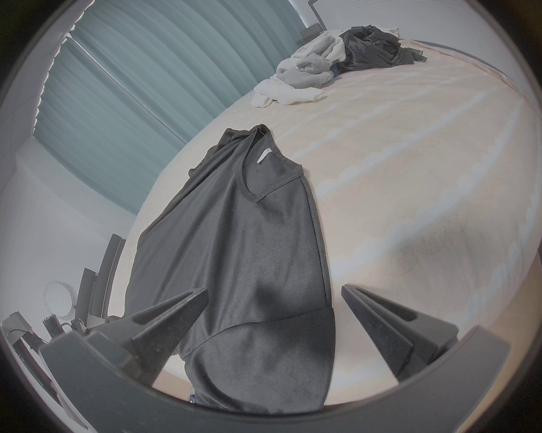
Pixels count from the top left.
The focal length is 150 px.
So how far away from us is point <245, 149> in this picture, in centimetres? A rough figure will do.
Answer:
27 cm from the camera.
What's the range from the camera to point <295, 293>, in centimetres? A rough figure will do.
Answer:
Somewhere near 10 cm.
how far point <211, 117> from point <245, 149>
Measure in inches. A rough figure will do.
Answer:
Best guess: 57 in.
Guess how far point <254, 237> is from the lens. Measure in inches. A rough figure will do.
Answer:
Maybe 6 in.
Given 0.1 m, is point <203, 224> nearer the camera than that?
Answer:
No
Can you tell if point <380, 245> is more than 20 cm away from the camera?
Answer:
No
